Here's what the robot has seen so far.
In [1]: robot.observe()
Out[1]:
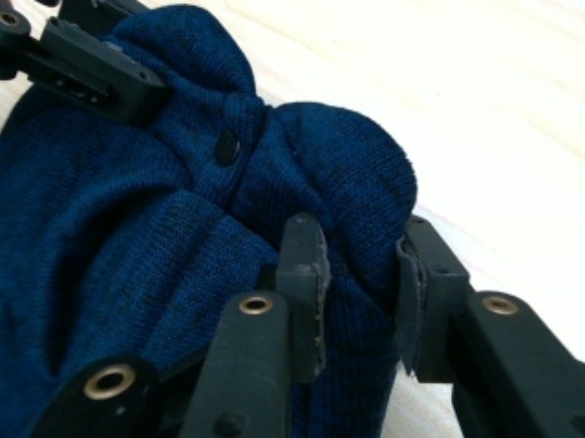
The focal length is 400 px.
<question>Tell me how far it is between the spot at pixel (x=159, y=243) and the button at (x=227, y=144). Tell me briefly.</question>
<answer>That's roughly 3.2cm.</answer>
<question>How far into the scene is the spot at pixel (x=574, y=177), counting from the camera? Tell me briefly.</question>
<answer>Roughly 18.4cm from the viewpoint.</answer>
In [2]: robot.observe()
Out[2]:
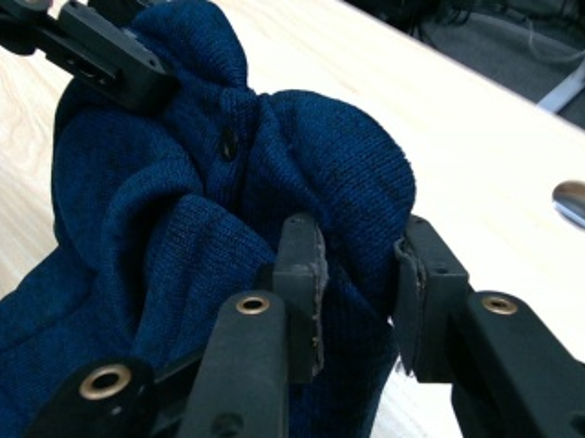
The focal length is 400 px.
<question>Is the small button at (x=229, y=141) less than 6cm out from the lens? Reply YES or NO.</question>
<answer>NO</answer>
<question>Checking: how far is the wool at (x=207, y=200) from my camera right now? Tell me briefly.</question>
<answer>Depth: 10.7cm.</answer>
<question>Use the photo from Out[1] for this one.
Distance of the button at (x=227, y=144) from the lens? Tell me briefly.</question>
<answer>It's 11.0cm away.</answer>
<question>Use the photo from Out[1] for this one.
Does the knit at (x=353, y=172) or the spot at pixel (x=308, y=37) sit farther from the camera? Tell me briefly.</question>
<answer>the spot at pixel (x=308, y=37)</answer>
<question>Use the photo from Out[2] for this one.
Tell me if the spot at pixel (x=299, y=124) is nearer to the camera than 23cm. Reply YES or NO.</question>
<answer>YES</answer>
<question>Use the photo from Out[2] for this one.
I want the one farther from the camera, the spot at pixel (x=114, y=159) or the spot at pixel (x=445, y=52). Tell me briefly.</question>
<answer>That would be the spot at pixel (x=445, y=52).</answer>
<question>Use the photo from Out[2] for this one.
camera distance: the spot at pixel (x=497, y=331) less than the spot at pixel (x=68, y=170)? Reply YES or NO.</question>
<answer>YES</answer>
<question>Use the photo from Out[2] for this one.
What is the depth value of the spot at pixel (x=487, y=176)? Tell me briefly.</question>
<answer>I'd say 31.0cm.</answer>
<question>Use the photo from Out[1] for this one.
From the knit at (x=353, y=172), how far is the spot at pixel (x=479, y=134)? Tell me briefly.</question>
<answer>Around 14.5cm.</answer>
